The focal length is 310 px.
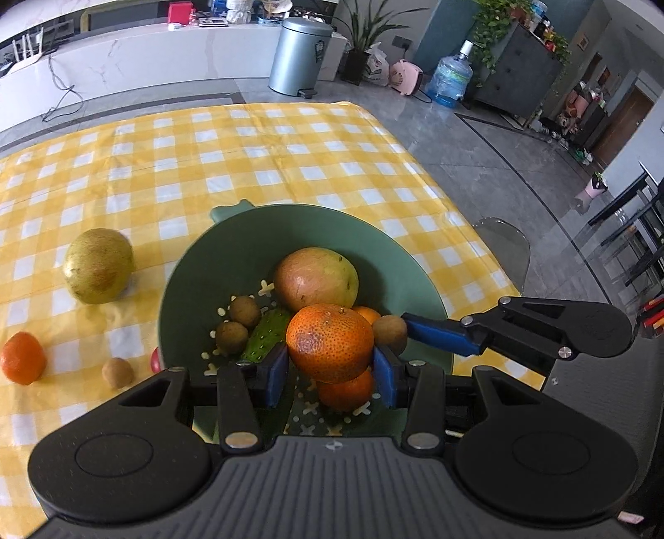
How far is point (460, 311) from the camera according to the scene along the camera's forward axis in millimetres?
330

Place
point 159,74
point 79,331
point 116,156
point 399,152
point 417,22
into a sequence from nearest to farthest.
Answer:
point 79,331
point 116,156
point 399,152
point 159,74
point 417,22

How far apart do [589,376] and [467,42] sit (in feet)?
7.977

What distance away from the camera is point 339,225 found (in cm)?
24.8

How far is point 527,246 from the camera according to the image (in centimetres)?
68.6

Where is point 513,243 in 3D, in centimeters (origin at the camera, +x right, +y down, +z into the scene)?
(44.4, -8.2, 66.9)

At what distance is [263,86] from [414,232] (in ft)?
4.623

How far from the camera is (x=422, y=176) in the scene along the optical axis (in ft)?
1.529

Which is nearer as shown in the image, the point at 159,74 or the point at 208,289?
the point at 208,289

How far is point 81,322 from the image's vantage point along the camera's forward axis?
0.201m

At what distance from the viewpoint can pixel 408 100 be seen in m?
1.787

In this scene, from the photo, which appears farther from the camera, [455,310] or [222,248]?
[455,310]

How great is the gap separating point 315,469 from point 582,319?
15.3 cm

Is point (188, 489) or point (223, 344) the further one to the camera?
point (223, 344)

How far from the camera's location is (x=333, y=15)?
1.392 m

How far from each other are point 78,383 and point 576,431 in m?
0.296

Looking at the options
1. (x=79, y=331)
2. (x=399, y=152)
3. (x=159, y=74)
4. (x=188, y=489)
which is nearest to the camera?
(x=188, y=489)

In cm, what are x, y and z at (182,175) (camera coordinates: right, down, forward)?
(-18.1, -12.2, 32.5)

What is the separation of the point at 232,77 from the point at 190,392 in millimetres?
1716

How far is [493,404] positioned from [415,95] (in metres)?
2.327

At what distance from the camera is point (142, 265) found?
250mm

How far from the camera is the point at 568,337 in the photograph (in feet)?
0.392

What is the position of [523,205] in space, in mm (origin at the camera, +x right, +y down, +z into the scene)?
(1062, -400, 1462)
